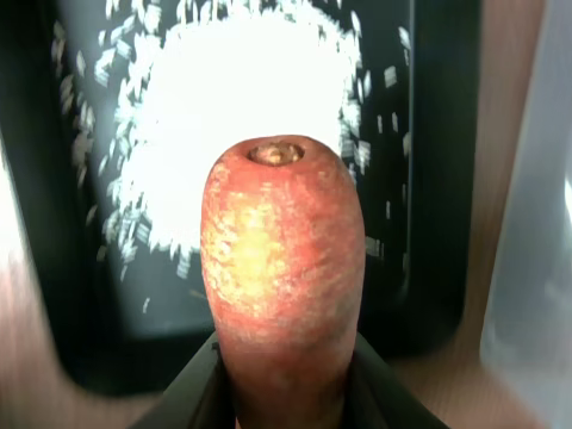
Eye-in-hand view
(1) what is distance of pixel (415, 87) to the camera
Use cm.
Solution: 19.3cm
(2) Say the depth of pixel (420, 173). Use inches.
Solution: 8.1in
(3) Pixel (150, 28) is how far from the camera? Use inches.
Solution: 6.7in
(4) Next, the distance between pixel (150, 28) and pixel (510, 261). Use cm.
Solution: 23.1cm
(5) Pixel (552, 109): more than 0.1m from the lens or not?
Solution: yes
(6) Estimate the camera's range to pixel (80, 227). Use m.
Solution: 0.187m
